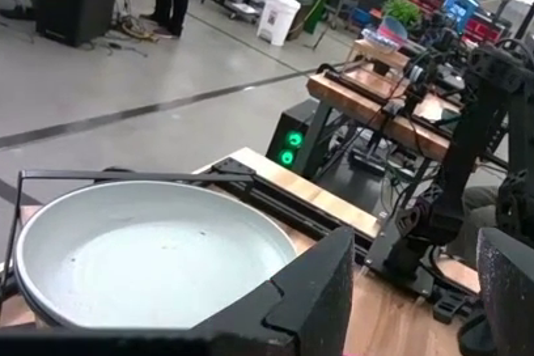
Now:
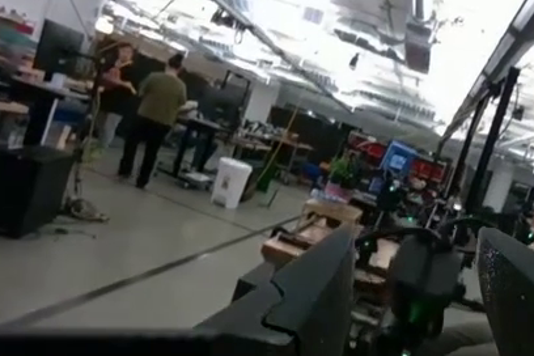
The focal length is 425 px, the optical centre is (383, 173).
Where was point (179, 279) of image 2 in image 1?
[225, 108]
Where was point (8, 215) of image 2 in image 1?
[63, 22]
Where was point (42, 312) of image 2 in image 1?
[102, 119]
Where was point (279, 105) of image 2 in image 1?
out of view
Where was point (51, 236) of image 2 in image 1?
[105, 49]
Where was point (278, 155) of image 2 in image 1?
out of view
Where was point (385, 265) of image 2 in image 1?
[430, 117]
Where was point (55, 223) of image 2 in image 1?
[108, 37]
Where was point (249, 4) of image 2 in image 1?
out of view
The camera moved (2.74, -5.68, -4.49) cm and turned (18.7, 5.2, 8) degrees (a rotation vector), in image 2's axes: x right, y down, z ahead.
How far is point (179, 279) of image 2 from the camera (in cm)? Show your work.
In image 1: (225, 108)
Lens distortion: small
Without the rotation = (225, 108) rotated by (-18.7, -5.2, -8) degrees = (179, 275)
Disparity in y = 275 - 279 = -4 px, too small to triangulate
Depth ≈ 335.7 cm
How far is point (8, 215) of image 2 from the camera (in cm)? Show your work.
In image 1: (63, 22)
Lens distortion: too large to triangulate
Depth ≈ 316.3 cm
